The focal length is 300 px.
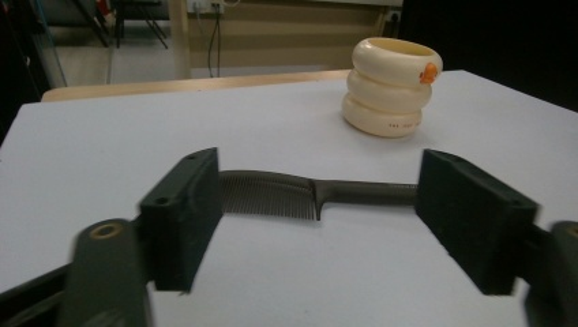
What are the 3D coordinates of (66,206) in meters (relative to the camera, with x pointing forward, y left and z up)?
(0.221, 0.168, -0.032)

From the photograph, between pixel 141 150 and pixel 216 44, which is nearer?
pixel 141 150

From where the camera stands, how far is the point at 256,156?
305 mm

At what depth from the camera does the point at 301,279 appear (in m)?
0.193

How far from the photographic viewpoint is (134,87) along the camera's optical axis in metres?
0.451

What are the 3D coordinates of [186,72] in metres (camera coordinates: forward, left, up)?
(1.587, 0.554, 0.489)

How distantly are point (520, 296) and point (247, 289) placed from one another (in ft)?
0.604

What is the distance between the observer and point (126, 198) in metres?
0.235

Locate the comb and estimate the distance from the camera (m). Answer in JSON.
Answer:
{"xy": [293, 192], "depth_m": 0.250}

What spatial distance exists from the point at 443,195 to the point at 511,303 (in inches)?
6.59

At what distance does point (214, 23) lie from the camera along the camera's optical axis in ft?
4.720

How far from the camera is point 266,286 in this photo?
18.7 centimetres

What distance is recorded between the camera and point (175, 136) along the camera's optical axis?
1.039 ft

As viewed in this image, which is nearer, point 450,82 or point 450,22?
point 450,82

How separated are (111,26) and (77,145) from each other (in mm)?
3650

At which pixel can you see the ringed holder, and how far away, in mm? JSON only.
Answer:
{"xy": [390, 85], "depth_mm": 328}

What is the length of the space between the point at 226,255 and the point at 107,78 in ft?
8.070

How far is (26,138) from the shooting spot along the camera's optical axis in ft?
0.938

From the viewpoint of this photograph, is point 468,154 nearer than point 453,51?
Yes
